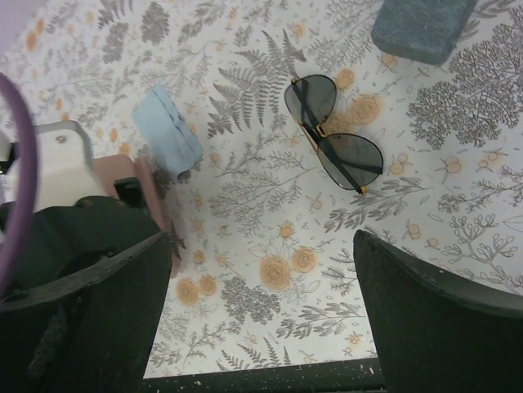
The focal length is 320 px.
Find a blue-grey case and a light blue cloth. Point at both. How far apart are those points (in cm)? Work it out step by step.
Blue-grey case: pixel (420, 30), depth ~ 26.3 cm
Light blue cloth: pixel (176, 149), depth ~ 44.7 cm
Gap across the image ~ 26.2 cm
Depth gap = 44.7 - 26.3 = 18.4 cm
Total distance = sqrt(gap across the image**2 + depth gap**2) = sqrt(26.2**2 + 18.4**2) = 32.0 cm
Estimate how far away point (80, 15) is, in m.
0.547
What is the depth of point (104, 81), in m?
0.522
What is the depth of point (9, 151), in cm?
22.5
